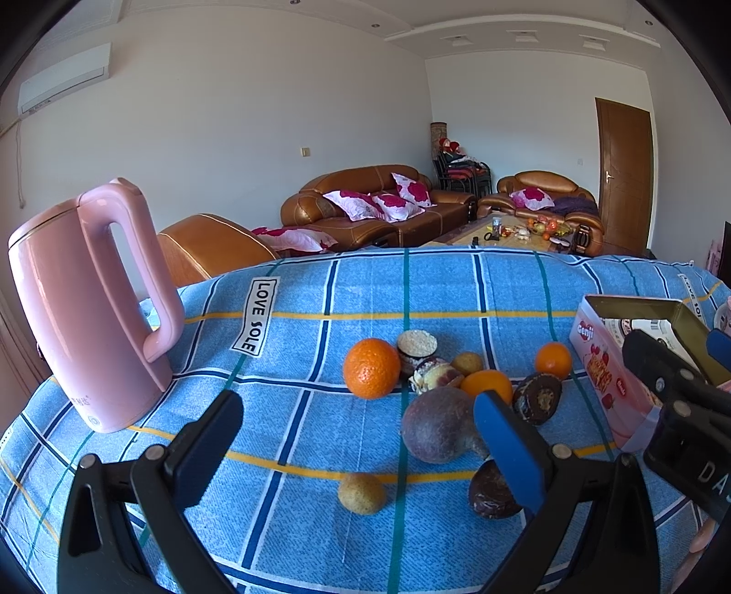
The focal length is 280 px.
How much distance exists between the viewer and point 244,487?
145 mm

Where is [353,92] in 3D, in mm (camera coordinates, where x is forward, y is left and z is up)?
(2436, 40, 2480)

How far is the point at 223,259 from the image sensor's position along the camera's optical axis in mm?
886

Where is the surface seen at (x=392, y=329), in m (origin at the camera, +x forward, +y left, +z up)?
(0.264, -0.033, -0.016)

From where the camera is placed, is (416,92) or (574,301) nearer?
(574,301)

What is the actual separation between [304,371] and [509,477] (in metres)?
0.202

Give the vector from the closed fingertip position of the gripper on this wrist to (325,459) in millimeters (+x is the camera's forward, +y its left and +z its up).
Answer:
(36, 21, -63)

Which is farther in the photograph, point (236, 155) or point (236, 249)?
point (236, 155)

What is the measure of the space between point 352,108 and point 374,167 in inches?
30.11

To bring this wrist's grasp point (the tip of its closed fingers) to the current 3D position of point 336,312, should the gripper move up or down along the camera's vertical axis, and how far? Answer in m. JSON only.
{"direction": "up", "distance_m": 0.035}

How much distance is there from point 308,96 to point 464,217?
211.4 cm

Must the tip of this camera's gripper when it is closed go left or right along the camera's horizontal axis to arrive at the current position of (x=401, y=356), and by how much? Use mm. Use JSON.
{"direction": "right", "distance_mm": 34}

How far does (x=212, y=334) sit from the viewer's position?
11.32 inches

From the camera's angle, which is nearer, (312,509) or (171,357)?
(312,509)

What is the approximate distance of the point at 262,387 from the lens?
22.4 centimetres

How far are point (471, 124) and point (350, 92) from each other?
1.988 metres

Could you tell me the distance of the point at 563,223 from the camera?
1.691m

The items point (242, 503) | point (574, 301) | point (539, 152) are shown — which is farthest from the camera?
point (539, 152)

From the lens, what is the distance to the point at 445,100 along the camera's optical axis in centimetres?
325.4

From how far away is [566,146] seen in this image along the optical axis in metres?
2.485

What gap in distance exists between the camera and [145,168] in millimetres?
1358

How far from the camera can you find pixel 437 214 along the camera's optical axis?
2.468 metres

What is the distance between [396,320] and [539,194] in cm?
342.7

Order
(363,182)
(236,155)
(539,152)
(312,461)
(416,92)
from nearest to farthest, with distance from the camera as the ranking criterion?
(312,461), (236,155), (363,182), (539,152), (416,92)

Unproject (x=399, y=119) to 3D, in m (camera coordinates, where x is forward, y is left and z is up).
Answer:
(3.056, -0.567, 2.565)

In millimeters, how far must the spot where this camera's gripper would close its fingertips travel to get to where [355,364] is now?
70

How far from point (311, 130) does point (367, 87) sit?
1.100 metres
